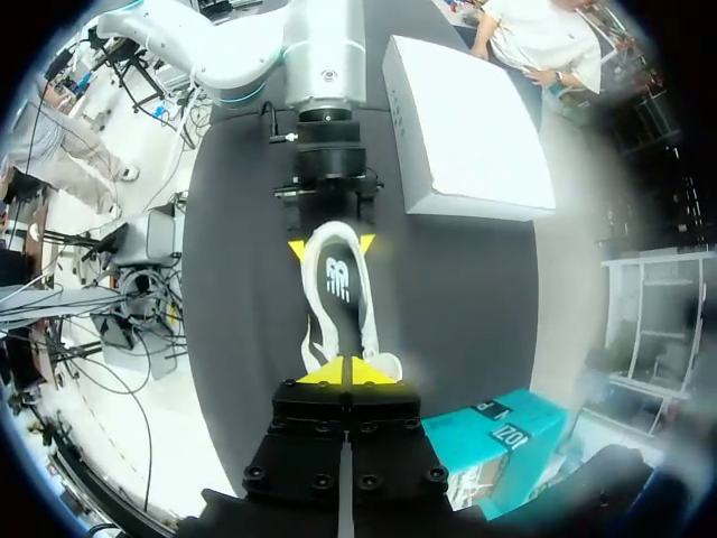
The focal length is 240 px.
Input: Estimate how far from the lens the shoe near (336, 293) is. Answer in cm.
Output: 31.8 centimeters from the camera.
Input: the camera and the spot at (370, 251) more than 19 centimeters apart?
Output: yes
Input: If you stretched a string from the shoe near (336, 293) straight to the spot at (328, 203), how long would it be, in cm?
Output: They're about 12.8 centimeters apart.
